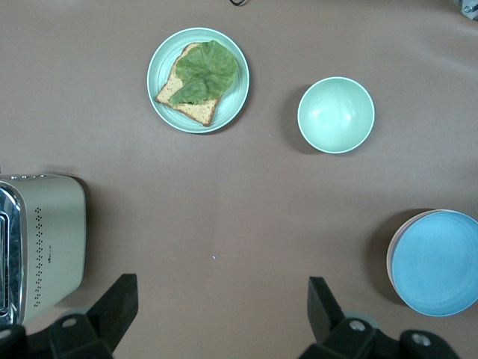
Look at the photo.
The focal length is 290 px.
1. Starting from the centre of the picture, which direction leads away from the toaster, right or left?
right
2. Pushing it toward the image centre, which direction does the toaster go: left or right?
right
